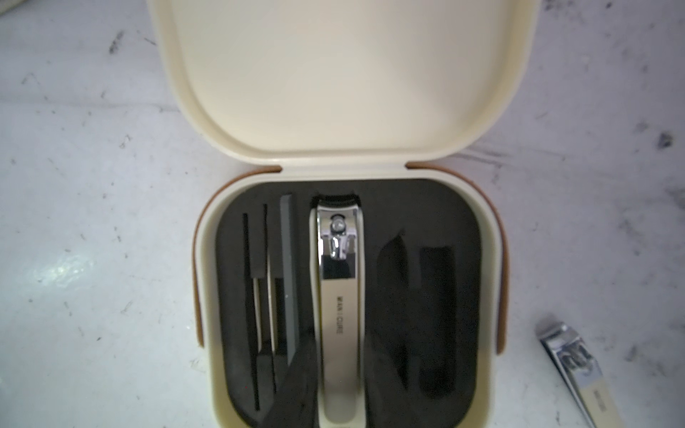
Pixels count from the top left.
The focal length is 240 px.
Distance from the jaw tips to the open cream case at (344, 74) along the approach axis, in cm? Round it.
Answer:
2 cm
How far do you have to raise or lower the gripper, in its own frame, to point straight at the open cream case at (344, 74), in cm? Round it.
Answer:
9 cm up
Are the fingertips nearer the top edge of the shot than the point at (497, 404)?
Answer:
yes
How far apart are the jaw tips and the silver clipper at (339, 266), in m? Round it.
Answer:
0.03 m
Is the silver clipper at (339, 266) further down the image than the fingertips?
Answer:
no
